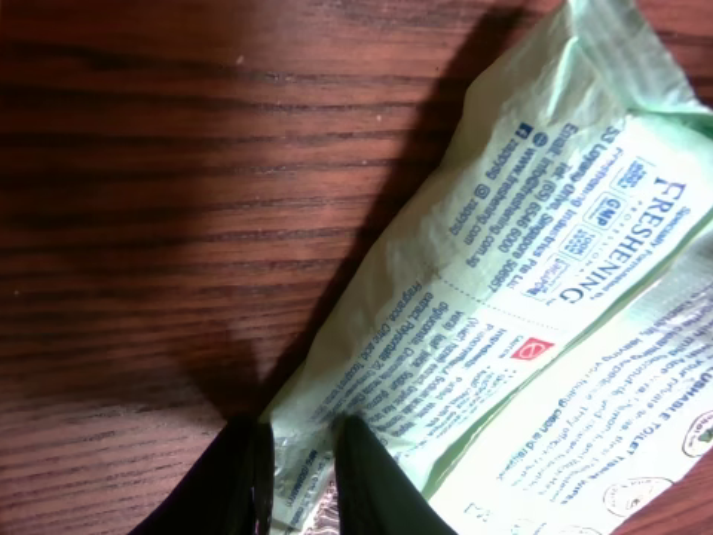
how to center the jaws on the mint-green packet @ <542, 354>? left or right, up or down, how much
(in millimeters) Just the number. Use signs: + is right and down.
(+46, -19)
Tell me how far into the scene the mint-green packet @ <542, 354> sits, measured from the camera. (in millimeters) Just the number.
89
